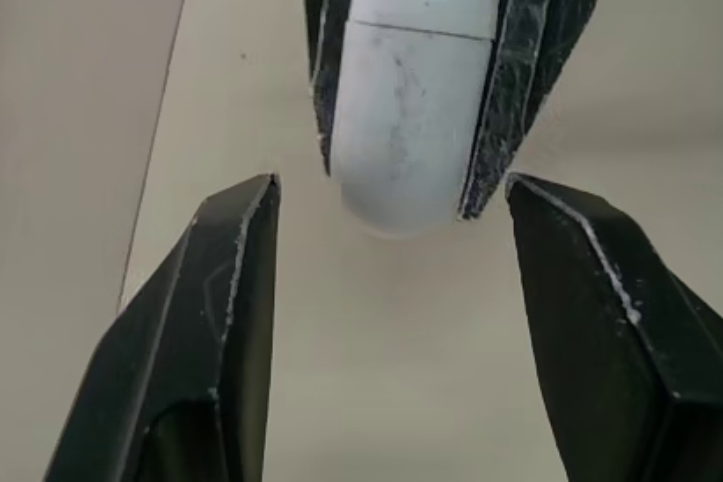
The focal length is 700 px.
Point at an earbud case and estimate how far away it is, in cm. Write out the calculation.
Position in the image: (414, 76)
Edges: (341, 64), (482, 93)
Span in pixels = √((482 − 341)² + (93 − 64)²) = 144 px
Actual span ≈ 2.1 cm
Distance from the camera = focal length × actual span / span in pixels = 700 × 2.1 / 144 = 10.2 cm
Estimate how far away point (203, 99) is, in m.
0.282
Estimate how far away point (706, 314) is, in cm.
6.6
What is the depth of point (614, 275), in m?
0.069
